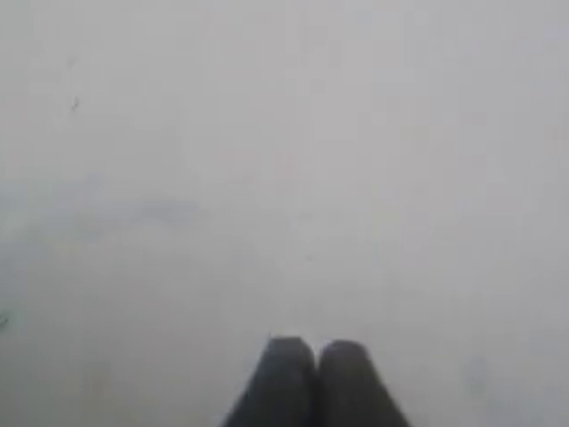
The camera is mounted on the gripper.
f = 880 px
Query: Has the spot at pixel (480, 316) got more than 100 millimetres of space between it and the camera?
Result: yep
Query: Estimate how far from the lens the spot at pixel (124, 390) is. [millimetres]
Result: 336 millimetres
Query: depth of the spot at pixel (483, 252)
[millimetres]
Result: 351 millimetres
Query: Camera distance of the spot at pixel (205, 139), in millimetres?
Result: 372 millimetres
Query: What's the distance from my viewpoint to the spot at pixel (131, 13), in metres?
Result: 0.397 metres
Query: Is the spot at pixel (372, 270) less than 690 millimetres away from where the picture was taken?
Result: yep
